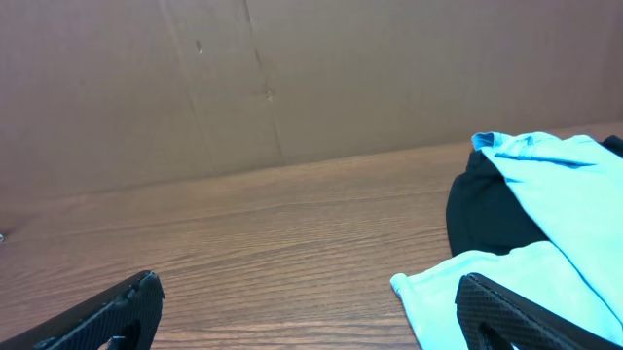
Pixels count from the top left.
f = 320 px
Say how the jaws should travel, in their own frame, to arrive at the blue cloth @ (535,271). right 21.3 cm, down 13.5 cm, forward 15.9 cm
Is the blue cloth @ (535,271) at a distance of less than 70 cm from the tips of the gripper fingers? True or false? true
